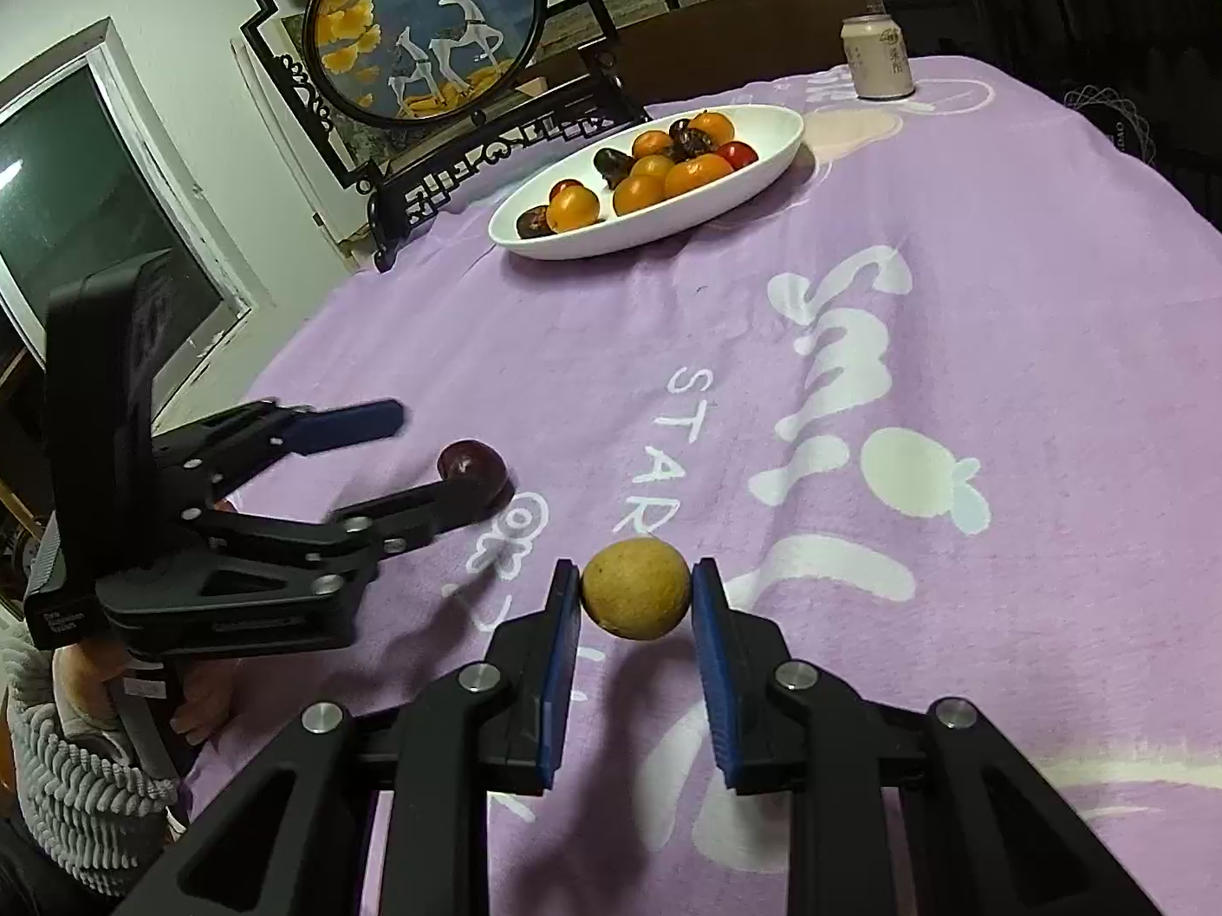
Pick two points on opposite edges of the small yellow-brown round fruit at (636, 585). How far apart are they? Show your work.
Physical size ≈ 2.4 cm
Edges: (636, 537), (636, 640)
Apparent size = 640 - 537 = 103 px
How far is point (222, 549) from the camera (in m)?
0.114
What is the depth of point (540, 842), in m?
0.108
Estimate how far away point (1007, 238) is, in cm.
19.9
